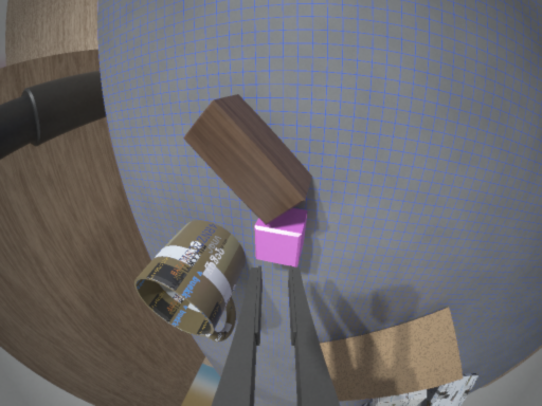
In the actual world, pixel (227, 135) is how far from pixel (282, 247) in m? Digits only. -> 0.076
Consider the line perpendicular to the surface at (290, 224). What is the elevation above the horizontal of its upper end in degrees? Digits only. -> 0
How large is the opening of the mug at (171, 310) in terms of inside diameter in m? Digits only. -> 0.067
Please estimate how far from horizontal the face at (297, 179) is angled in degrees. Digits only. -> 90
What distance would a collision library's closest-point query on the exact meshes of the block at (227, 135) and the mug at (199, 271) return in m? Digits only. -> 0.056
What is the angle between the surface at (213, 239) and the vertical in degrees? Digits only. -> 2
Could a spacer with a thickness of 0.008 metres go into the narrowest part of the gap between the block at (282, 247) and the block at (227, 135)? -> no
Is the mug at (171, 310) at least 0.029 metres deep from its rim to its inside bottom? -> yes
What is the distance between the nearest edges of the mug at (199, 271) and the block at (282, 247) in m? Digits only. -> 0.028
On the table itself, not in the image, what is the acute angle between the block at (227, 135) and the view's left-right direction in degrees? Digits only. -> 46
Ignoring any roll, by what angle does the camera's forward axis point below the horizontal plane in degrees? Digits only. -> 55
